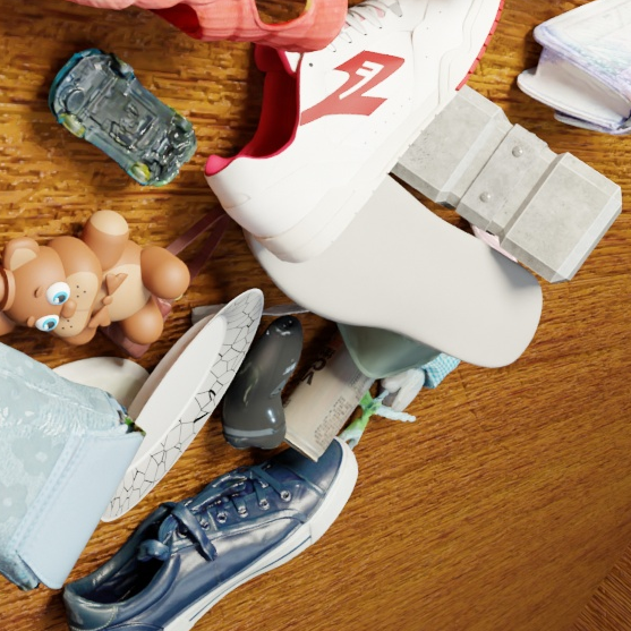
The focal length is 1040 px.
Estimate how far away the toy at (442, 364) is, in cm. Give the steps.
Opposite edges: (496, 239), (391, 410)
Real size across the line of sight ≈ 18.8 cm
Size in pixels = sqrt((496 - 391)^2 + (410 - 239)^2) = 201 px
Depth = focal length * real size / size in pixels = 1040 * 18.8 / 201 = 97.3 cm
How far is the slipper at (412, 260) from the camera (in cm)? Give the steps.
Opposite edges: (249, 235), (542, 312)
Real size across the line of sight ≈ 22.7 cm
Size in pixels = sqrt((542 - 249)^2 + (312 - 235)^2) = 303 px
Depth = focal length * real size / size in pixels = 1040 * 22.7 / 303 = 77.9 cm
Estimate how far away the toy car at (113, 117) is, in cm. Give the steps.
Opposite edges: (60, 68), (182, 165)
Real size across the line of sight ≈ 8.7 cm
Size in pixels = sqrt((182 - 60)^2 + (165 - 68)^2) = 156 px
Depth = focal length * real size / size in pixels = 1040 * 8.7 / 156 = 58.0 cm
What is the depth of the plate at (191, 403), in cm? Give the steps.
Opposite edges: (259, 290), (100, 520)
Real size across the line of sight ≈ 19.4 cm
Size in pixels = sqrt((259 - 100)^2 + (520 - 290)^2) = 280 px
Depth = focal length * real size / size in pixels = 1040 * 19.4 / 280 = 72.1 cm
